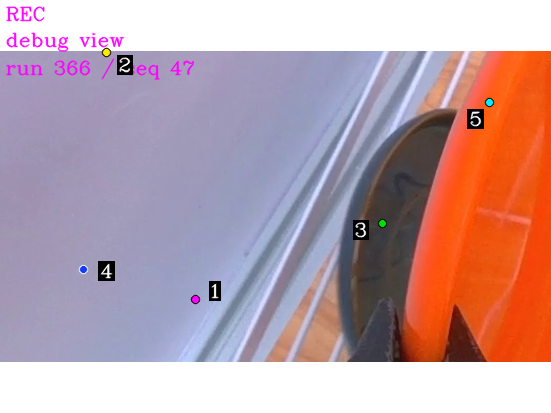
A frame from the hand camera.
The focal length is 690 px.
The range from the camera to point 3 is 28.6 centimetres.
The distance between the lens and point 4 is 36.8 centimetres.
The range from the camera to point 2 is 34.1 centimetres.
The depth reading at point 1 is 44.5 centimetres.
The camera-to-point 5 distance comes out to 11.7 centimetres.
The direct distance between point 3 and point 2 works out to 15.2 centimetres.
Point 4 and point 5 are 28.7 centimetres apart.
